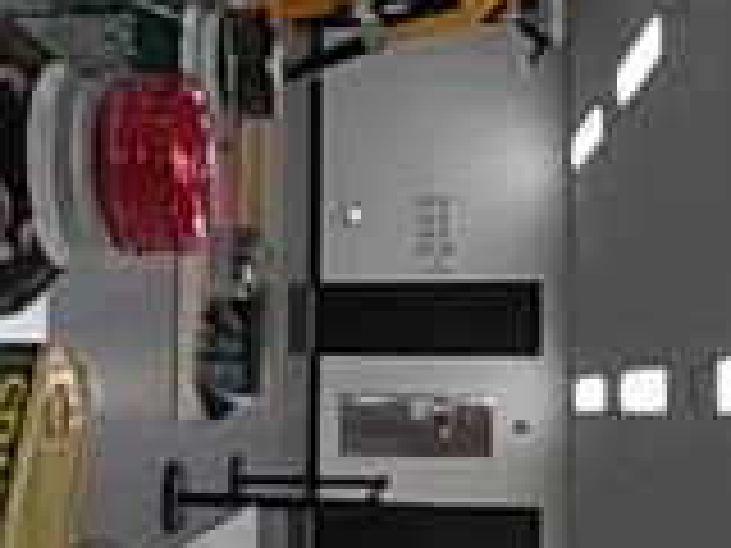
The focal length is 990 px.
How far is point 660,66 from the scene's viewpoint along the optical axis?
6079mm

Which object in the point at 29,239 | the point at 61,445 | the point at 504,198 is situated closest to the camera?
the point at 29,239

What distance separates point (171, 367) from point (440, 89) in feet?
12.52

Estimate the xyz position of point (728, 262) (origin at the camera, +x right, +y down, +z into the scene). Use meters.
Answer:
(1.705, -0.044, 4.984)

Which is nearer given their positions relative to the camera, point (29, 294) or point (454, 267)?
point (29, 294)

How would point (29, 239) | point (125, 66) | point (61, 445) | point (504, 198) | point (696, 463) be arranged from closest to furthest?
point (29, 239)
point (125, 66)
point (61, 445)
point (696, 463)
point (504, 198)

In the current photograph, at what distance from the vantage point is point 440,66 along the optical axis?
7.35 m

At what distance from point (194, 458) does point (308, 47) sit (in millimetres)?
2880

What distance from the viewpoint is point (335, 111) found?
7.38 metres

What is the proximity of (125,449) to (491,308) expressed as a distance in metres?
4.24

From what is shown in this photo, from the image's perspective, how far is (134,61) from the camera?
1.063ft

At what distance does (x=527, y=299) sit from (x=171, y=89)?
7.28 metres

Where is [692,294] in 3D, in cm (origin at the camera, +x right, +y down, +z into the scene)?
(169.2, 12.0, 547.2)

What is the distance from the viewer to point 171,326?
4.26 metres

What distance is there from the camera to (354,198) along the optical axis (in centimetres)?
737.4

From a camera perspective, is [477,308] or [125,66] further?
[477,308]

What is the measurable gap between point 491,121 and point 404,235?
101.4 centimetres

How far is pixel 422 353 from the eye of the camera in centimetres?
742.8

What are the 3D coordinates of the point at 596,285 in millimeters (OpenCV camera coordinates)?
(1592, 94, 7249)

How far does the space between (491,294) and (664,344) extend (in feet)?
5.67

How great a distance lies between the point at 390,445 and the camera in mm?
7460

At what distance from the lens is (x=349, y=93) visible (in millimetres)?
7374

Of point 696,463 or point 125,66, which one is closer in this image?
point 125,66
